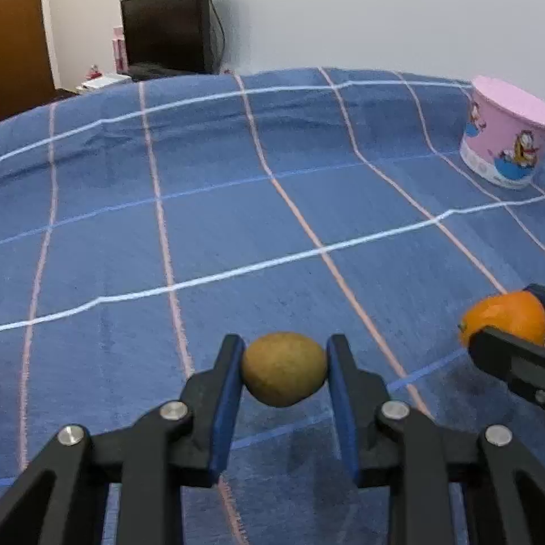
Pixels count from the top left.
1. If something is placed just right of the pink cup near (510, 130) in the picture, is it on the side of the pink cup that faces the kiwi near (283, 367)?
no
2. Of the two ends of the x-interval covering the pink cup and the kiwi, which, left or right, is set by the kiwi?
left
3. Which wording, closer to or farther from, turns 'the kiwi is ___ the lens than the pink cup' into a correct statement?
closer to
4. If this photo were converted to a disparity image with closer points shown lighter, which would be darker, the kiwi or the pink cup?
the pink cup
